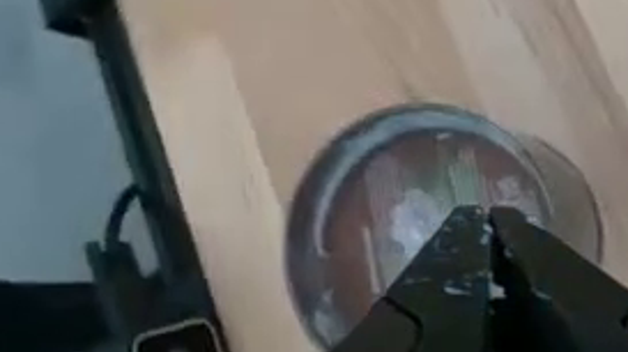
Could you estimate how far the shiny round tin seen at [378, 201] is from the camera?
~21.1 cm
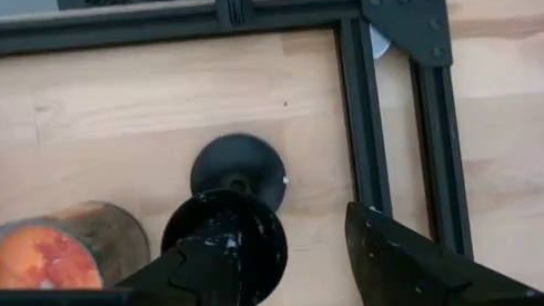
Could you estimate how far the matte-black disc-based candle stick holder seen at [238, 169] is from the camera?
~25.5 cm
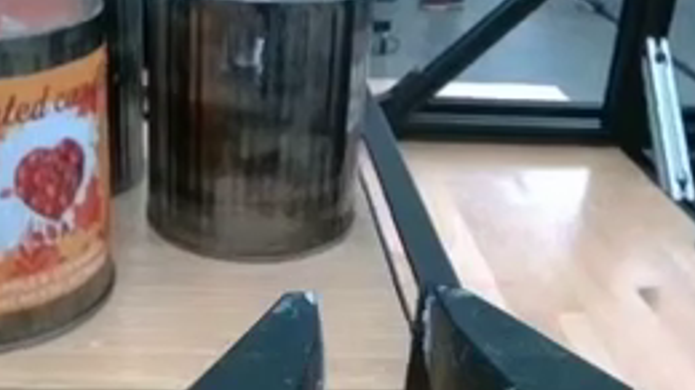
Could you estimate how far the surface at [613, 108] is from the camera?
~81.8 cm
